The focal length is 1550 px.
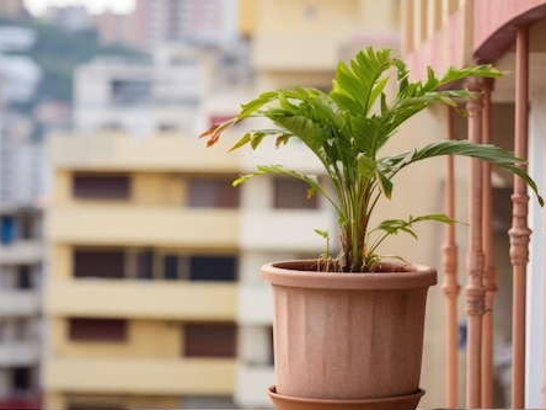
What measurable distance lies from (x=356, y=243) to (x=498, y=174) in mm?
4889

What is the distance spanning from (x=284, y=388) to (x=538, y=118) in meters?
3.99

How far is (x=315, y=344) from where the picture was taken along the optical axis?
3.55 meters

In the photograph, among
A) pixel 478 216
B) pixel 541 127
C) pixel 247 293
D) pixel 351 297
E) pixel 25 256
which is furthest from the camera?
pixel 25 256

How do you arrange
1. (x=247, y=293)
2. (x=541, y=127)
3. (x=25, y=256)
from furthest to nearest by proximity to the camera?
(x=25, y=256) > (x=247, y=293) > (x=541, y=127)

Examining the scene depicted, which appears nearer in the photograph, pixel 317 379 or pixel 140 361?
pixel 317 379

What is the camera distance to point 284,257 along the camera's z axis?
1481 inches

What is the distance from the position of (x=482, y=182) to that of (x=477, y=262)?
13.0 inches

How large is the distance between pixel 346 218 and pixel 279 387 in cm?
43

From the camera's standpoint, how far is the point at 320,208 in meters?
38.1

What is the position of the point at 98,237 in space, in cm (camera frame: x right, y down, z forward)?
(-436, 80, 3878)

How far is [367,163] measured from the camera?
3.55 metres

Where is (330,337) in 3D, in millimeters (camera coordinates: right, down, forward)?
(131, 303, 3536)

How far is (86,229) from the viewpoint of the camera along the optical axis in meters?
38.8

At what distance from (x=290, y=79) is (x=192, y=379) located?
25.6 ft

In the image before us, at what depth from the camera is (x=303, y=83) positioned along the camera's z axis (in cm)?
3840

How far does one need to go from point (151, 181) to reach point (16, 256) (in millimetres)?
15987

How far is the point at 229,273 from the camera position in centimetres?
3911

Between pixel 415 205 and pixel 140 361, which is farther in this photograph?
pixel 140 361

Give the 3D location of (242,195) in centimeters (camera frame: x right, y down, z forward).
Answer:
(-75, -24, 3834)

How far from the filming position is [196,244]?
3867 cm

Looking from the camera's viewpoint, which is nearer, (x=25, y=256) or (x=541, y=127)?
(x=541, y=127)

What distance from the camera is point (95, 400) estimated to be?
39250 millimetres
